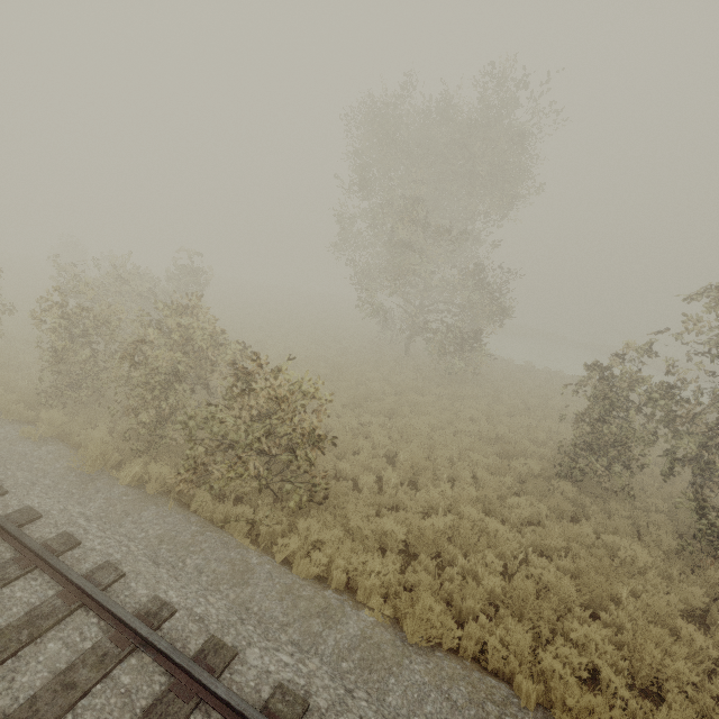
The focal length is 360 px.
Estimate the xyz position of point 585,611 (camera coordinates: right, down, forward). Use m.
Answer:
(3.88, 4.33, 6.17)

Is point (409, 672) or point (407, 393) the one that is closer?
point (409, 672)

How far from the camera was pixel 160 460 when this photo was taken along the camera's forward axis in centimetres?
828

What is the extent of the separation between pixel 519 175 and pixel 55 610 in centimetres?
1982

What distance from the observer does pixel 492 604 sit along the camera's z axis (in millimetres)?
6461

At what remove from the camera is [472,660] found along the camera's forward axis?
542 centimetres

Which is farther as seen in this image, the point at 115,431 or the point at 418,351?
the point at 418,351

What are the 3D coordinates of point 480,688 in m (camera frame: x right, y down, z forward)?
(1.55, 4.23, 4.62)

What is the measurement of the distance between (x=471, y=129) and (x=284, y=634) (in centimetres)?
1792

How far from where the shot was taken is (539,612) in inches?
244

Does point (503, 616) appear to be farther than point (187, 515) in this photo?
No

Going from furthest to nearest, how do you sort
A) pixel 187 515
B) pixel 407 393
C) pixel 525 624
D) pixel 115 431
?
1. pixel 407 393
2. pixel 115 431
3. pixel 187 515
4. pixel 525 624

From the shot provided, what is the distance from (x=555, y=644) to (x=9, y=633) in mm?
7255

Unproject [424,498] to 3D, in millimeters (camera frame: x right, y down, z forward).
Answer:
(1569, 3371, 8734)

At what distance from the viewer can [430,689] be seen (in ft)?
14.7

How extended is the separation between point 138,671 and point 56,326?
8.24 m

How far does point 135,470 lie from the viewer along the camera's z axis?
7445 millimetres

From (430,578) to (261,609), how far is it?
283 centimetres

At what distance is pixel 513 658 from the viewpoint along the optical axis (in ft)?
17.2

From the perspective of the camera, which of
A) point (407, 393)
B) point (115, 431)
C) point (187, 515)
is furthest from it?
point (407, 393)

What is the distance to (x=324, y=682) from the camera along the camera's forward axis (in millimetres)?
4266
